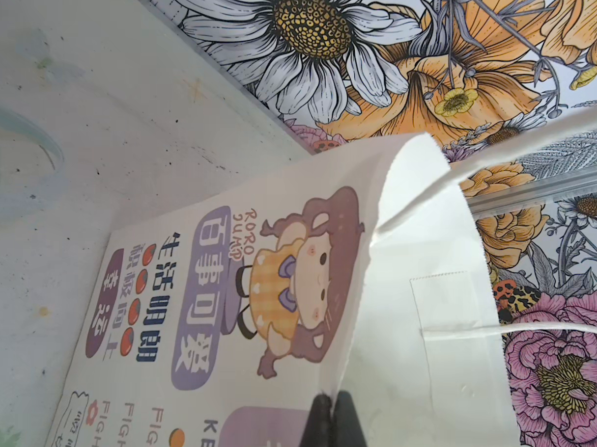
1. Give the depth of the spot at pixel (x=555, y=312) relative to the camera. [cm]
61.9
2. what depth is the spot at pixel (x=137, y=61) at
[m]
0.364
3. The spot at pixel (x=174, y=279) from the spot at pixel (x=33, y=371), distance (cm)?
13.2
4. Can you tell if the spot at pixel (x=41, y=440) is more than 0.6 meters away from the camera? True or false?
false
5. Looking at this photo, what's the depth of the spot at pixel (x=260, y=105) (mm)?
538
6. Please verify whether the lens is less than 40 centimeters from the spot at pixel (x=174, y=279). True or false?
true
